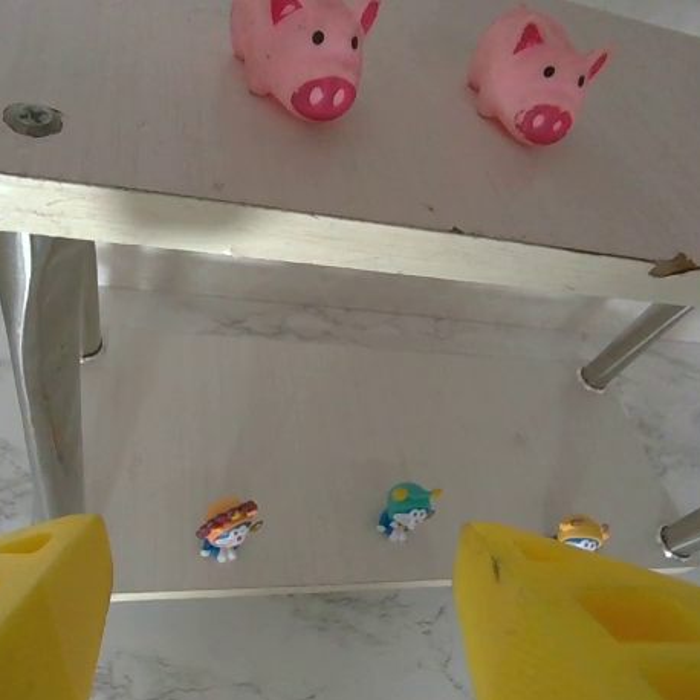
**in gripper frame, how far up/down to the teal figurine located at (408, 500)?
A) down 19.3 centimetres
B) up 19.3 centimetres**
A)

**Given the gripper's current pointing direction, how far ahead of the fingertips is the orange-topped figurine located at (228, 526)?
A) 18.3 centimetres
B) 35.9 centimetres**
A)

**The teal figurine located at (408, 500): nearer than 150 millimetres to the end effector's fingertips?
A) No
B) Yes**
A)

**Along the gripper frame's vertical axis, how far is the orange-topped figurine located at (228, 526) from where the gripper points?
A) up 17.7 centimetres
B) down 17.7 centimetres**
B)

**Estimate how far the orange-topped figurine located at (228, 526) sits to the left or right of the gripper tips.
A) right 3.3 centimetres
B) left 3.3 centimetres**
B)

